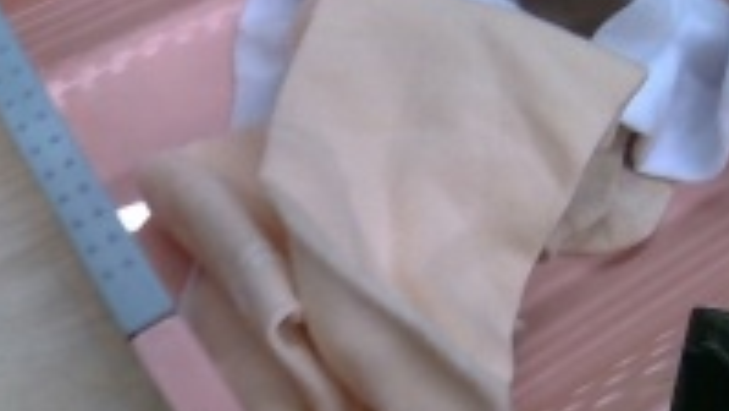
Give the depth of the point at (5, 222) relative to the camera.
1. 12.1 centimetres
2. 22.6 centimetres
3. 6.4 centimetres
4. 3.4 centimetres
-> 2
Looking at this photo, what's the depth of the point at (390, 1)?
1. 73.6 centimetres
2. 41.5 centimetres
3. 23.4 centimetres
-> 3
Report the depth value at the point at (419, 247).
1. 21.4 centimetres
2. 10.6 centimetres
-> 1
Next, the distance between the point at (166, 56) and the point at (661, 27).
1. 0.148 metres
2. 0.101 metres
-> 1
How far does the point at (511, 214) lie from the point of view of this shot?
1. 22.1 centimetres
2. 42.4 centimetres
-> 1
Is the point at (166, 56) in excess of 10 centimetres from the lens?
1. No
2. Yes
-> 2
